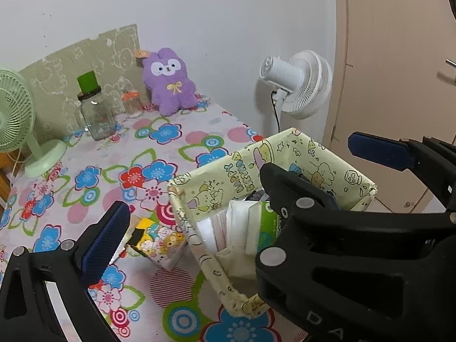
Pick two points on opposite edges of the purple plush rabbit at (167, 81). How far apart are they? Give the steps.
Physical size ≈ 11.8 cm
Endpoints: (150, 89), (187, 73)
Size in the image = √((187 − 150)² + (89 − 73)²) = 40 px
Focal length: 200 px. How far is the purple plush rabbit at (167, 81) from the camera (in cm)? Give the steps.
Depth = focal length × physical size ÷ size in the image = 200 × 11.8 ÷ 40 = 59.0 cm
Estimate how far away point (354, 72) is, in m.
0.848
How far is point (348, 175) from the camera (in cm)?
19.5
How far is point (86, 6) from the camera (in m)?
0.405
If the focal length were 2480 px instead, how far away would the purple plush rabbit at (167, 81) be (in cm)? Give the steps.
Depth = focal length × physical size ÷ size in the image = 2480 × 11.8 ÷ 40 = 731.6 cm
